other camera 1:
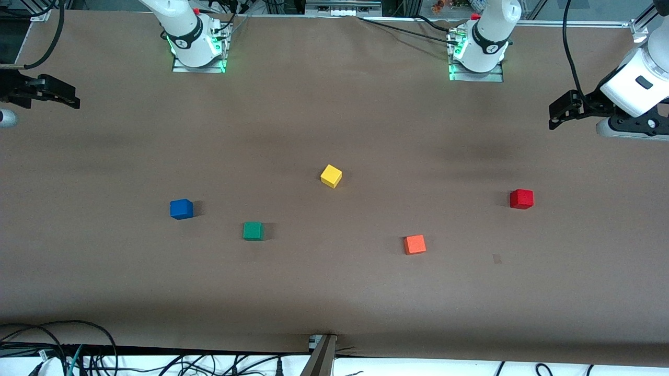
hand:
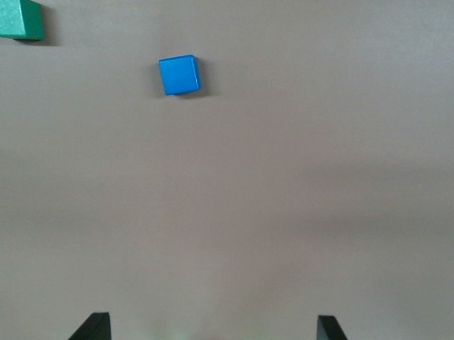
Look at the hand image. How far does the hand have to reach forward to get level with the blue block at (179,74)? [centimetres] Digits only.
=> 36.0
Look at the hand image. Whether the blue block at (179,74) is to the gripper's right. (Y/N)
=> N.
